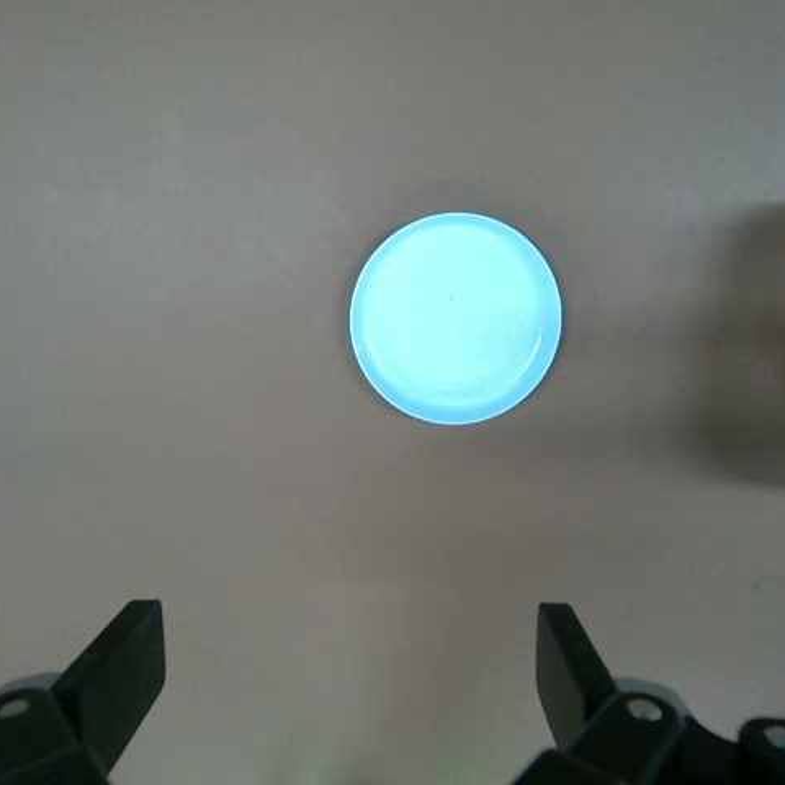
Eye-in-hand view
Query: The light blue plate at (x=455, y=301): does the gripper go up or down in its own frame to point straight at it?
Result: up
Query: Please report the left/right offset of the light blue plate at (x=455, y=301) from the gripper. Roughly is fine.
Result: right 7 centimetres
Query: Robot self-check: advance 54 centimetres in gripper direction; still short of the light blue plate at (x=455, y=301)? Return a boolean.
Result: false
